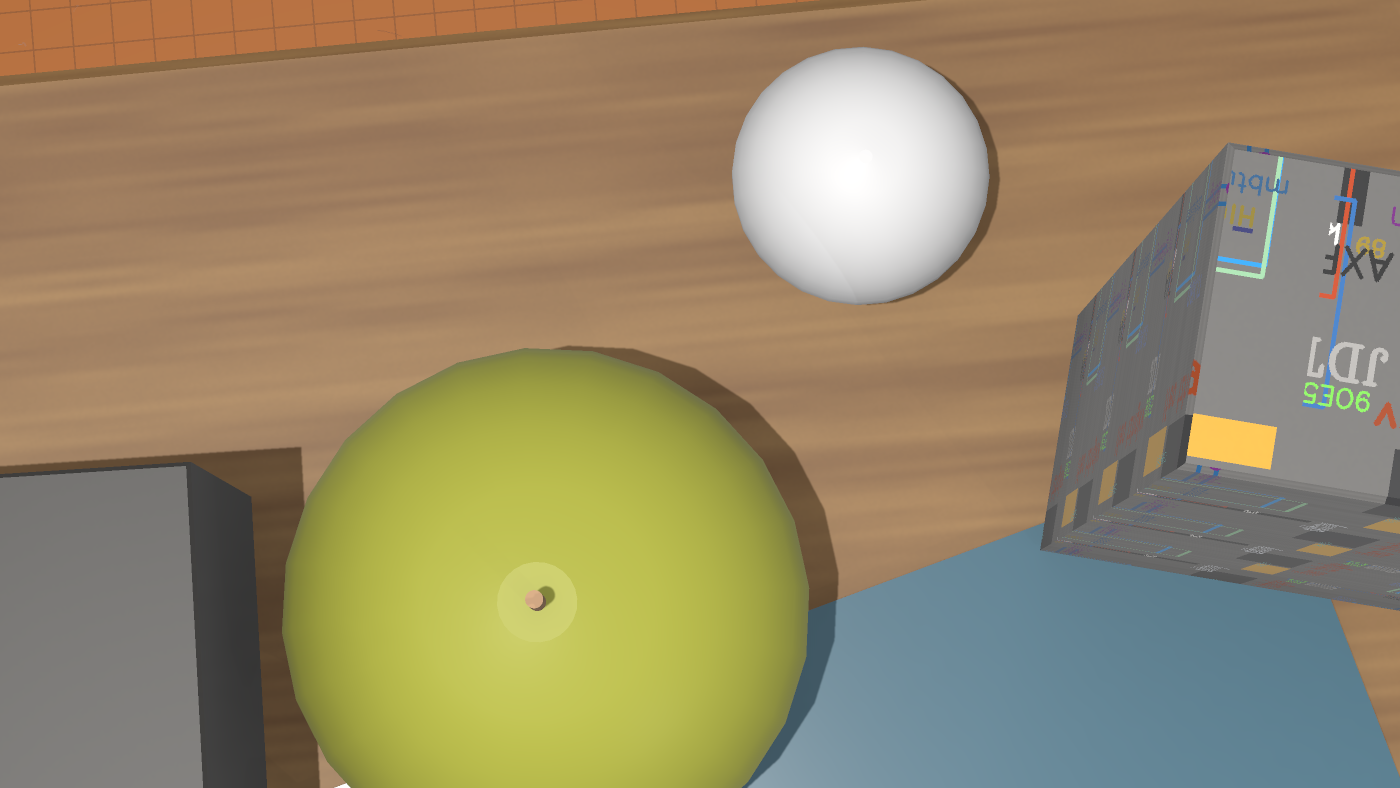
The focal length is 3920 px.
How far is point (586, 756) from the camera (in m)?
0.552
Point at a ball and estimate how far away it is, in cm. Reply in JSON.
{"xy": [860, 175], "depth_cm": 58.8}
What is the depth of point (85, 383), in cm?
62.5
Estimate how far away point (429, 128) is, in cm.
62.9
